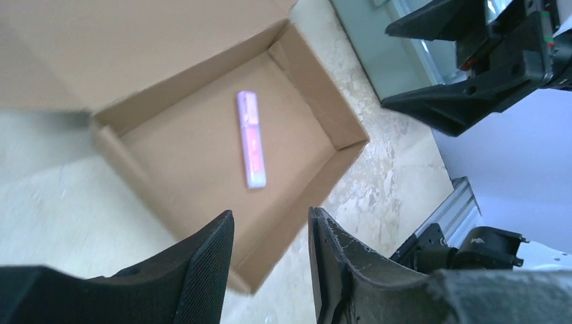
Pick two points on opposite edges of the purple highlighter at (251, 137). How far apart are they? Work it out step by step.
Physical size ≈ 11.6 cm
Endpoints: (246, 91), (257, 188)
Size in the image = √((257 - 246)² + (188 - 91)²) = 98 px
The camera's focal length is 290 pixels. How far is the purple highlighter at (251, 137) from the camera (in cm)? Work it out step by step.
Distance = focal length · physical size / size in the image = 290 · 11.6 / 98 = 34.3 cm
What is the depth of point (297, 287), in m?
0.352
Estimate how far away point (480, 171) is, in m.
0.649
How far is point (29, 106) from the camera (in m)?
0.183
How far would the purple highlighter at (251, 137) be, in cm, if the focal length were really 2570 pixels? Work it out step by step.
Distance = focal length · physical size / size in the image = 2570 · 11.6 / 98 = 304.2 cm
